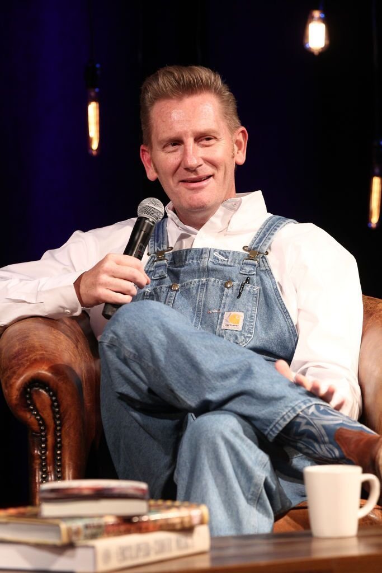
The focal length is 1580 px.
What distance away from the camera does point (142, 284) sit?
12.6ft

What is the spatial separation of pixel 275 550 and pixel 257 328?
6.78 feet

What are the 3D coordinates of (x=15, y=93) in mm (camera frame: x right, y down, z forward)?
(-684, -751, 6168)

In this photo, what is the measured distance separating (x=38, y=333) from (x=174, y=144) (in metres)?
1.00

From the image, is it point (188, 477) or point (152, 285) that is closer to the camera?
point (188, 477)

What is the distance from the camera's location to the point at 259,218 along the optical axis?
4410mm

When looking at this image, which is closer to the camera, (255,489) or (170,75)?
(255,489)

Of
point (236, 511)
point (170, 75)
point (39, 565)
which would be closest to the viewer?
point (39, 565)

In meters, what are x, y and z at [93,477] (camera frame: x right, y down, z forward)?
(-0.24, 0.48, 3.96)

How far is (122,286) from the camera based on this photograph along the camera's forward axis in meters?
3.83

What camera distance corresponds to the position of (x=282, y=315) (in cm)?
401

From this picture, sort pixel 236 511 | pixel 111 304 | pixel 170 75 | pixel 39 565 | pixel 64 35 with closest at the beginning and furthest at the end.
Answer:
pixel 39 565 < pixel 236 511 < pixel 111 304 < pixel 170 75 < pixel 64 35

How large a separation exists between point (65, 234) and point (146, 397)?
3353 mm

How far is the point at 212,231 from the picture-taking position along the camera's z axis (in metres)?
4.39

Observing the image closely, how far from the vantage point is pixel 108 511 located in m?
1.78

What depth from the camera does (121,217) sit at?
702 cm

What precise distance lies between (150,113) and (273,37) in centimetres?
295

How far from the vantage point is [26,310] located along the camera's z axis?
4.07 metres

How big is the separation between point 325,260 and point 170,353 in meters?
1.34

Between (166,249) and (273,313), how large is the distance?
1.82 ft

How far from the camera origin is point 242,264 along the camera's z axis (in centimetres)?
420

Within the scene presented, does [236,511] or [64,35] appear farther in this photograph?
[64,35]

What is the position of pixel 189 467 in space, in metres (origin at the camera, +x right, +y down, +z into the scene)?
(0.00, 0.32, 2.78)
